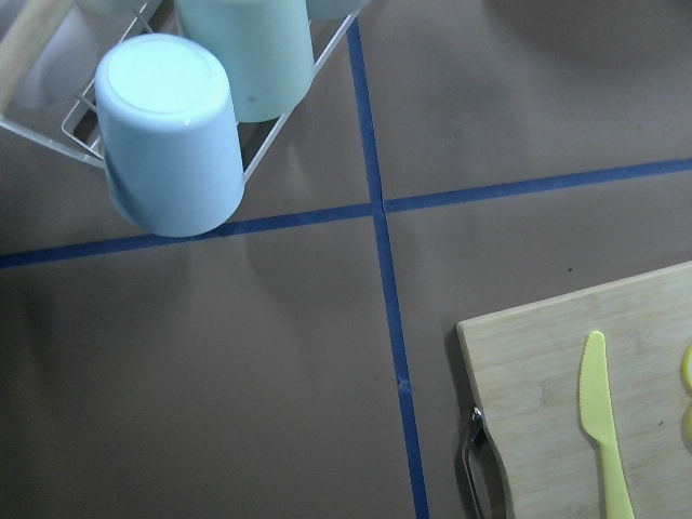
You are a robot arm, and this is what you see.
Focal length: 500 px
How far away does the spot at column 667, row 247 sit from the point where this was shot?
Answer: 37.9 centimeters
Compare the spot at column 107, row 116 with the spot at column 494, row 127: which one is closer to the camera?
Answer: The spot at column 107, row 116
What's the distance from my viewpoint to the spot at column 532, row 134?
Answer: 38.0 centimeters
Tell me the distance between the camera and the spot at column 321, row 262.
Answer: 37.6 centimeters
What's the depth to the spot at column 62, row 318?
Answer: 37.1 centimeters
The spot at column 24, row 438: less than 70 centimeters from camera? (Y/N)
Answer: Y
